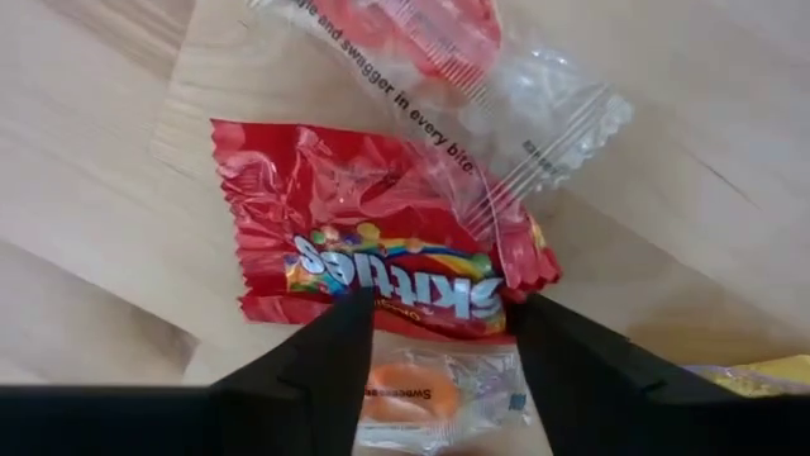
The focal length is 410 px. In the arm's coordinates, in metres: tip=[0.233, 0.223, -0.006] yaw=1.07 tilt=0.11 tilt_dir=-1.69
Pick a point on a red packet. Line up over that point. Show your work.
Red packet: pixel (379, 253)
Going straight down, the gripper lands at: (445, 301)
Gap right in the picture ≈ -0.016 m
Gap up in the picture ≈ 0.019 m
Picture right, in the arm's axes = (cos(yaw), sin(yaw)) = (cos(1.07), sin(1.07)) = (0.480, 0.877)
Picture up, in the arm's axes = (-sin(yaw), cos(yaw)) = (-0.877, 0.480)
Move = gap right × picture right + gap up × picture up = -0.016 × (0.480, 0.877) + 0.019 × (-0.877, 0.480) = (-0.024, -0.005) m
New position = tip + move = (0.233, 0.223) + (-0.024, -0.005) = (0.209, 0.218) m
Length of the move = √((-0.024)² + (-0.005)²) = 0.025 m
Lined up to begin with (within 0.02 m)? 0.025 ≥ 0.02, so no
